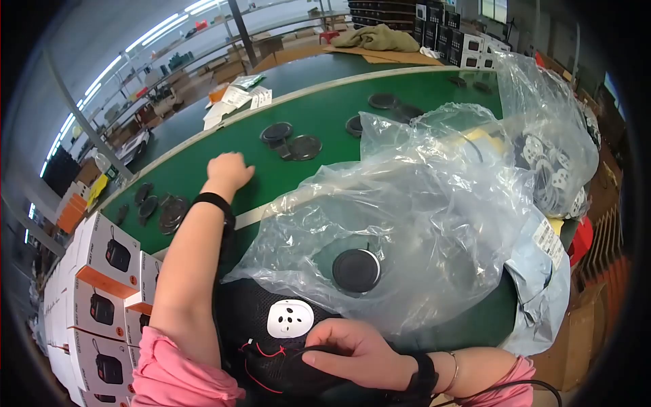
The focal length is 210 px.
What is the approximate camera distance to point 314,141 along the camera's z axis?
0.498m

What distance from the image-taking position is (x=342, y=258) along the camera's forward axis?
30.3 centimetres

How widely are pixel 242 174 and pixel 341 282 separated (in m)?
0.246

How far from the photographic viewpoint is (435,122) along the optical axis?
0.830 ft

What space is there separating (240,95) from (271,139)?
36.5 centimetres

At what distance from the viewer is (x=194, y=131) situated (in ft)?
2.244

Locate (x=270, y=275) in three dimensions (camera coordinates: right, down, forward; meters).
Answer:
(-0.061, 0.088, 0.256)

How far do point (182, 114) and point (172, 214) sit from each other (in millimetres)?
678

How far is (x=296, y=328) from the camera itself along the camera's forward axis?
0.748ft

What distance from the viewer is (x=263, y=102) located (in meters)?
0.655

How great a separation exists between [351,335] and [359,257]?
5.53 inches

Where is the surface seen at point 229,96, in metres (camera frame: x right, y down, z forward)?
(-0.351, -0.444, 0.695)

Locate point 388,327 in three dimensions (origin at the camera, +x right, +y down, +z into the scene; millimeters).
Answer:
(97, 167, 243)

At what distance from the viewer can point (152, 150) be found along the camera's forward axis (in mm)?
726

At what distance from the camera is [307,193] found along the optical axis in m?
0.335

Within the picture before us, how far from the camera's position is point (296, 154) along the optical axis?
1.583 ft
